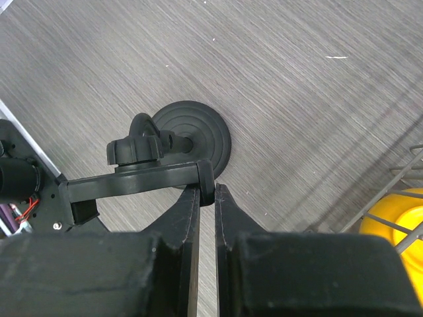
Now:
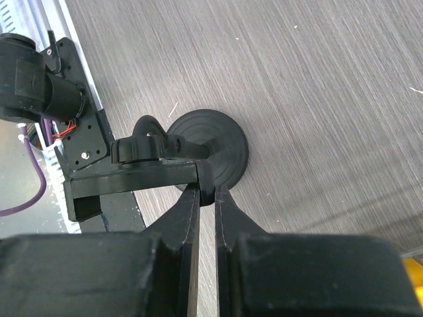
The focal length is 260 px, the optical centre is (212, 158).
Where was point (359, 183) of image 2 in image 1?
[321, 151]
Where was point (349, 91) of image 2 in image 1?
[279, 76]
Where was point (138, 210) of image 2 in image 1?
hidden
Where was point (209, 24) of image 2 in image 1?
[137, 61]
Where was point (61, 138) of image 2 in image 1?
[25, 218]
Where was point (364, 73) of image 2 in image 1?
[285, 58]
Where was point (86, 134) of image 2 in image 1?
[52, 204]
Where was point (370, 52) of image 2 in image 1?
[283, 39]
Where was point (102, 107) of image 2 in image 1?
[59, 172]
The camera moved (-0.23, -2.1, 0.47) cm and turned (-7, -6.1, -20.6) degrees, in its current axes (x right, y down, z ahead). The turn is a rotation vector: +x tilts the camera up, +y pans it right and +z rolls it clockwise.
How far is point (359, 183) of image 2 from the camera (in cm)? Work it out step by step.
In image 1: (321, 151)
Lens distortion: small
Without the rotation = (321, 151) rotated by (7, 6.1, 20.6) degrees = (356, 165)
Shift in y = 165 - 183 = -18 px
Pixels from centre = 165 - 158 = 7 px
Depth = (focal length · move down - pixels from centre · move ahead) / shift = (260 · (-2.1) - 7 · 0.47) / (-18) = (-546 - 3.29) / (-18) = -549.29 / (-18) = 30.5 cm
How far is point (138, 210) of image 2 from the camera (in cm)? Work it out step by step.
In image 1: hidden, so can't triangulate
Depth by eye ≈ 36.6 cm
